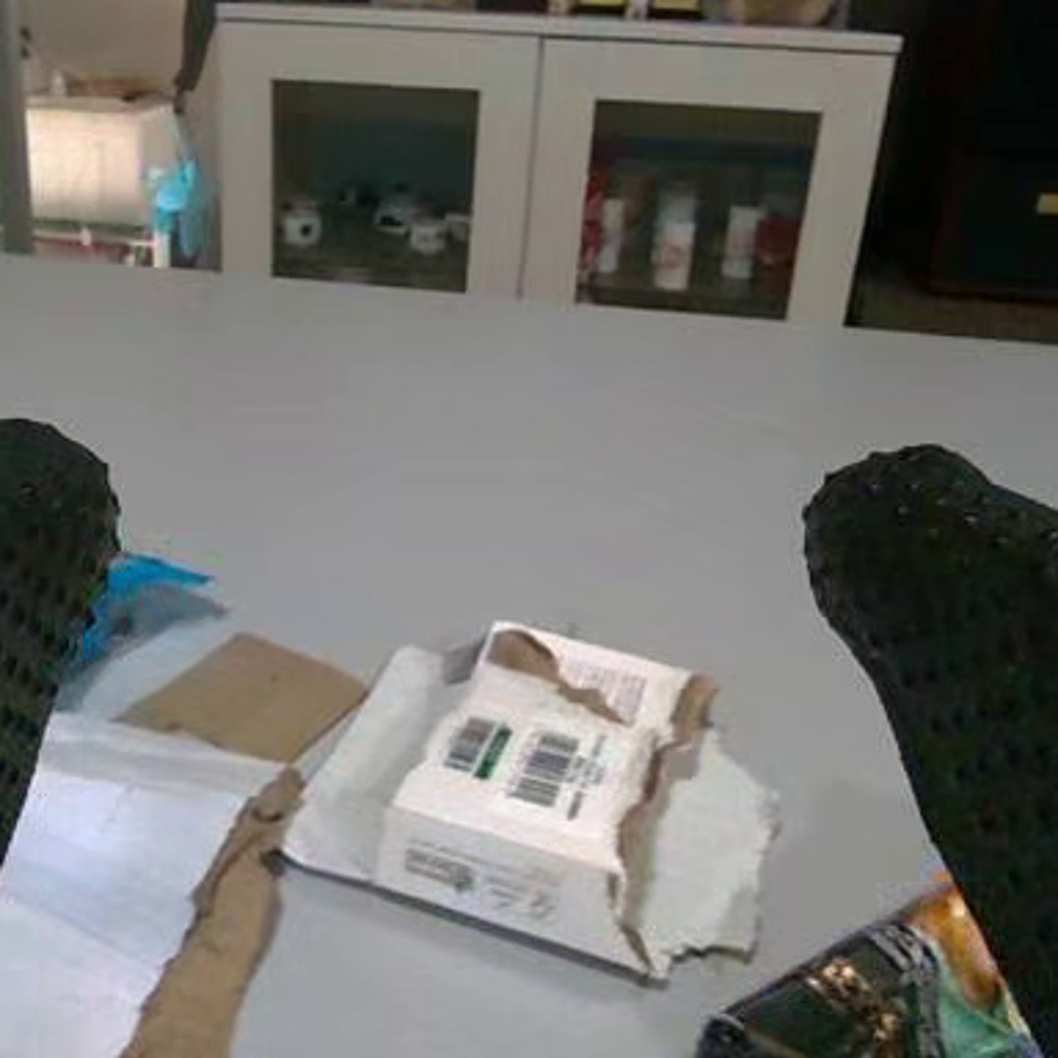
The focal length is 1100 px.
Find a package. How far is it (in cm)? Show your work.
Location: (535, 783)
Endpoints: (352, 722), (761, 853)
Size in the image = sqrt((761 - 352)^2 + (853 - 722)^2) = 429 px
Physical size ≈ 11.8 cm
Depth = focal length * physical size / size in the image = 1100 * 11.8 / 429 = 30.3 cm
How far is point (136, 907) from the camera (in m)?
0.247
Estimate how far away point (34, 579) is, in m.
0.084
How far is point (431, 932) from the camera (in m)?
0.256
